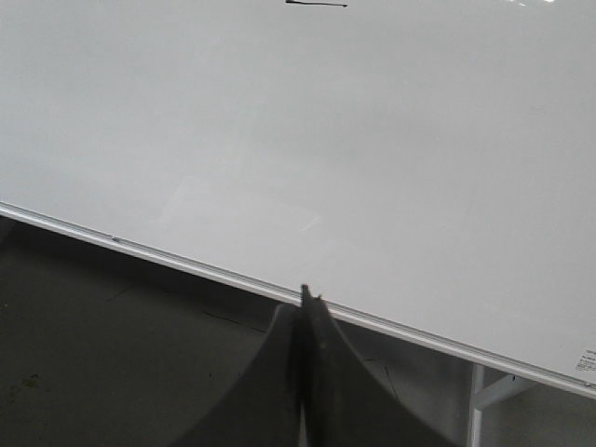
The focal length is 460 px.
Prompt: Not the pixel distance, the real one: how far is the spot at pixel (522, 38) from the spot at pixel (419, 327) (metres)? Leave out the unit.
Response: 0.288

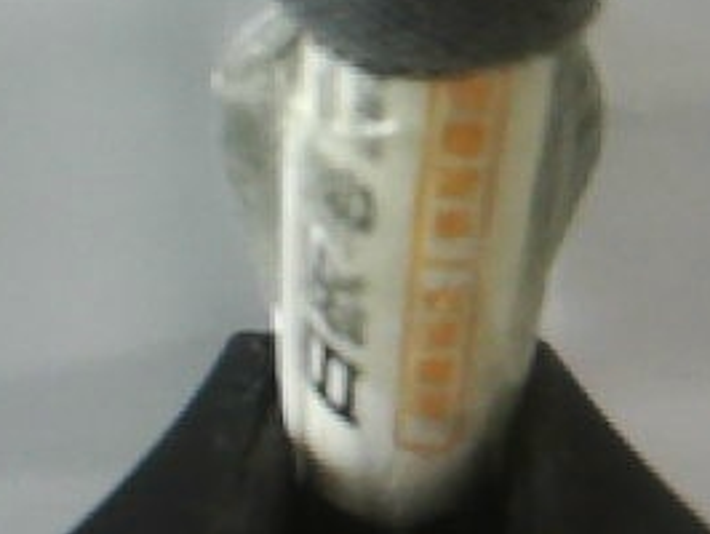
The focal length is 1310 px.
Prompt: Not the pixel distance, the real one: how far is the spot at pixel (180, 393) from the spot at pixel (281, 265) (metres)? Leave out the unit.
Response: 0.041

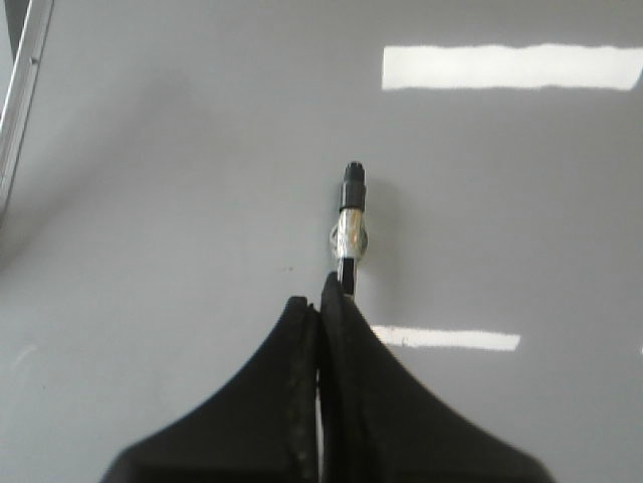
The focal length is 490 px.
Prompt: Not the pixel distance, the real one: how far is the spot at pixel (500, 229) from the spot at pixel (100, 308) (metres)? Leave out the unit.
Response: 0.322

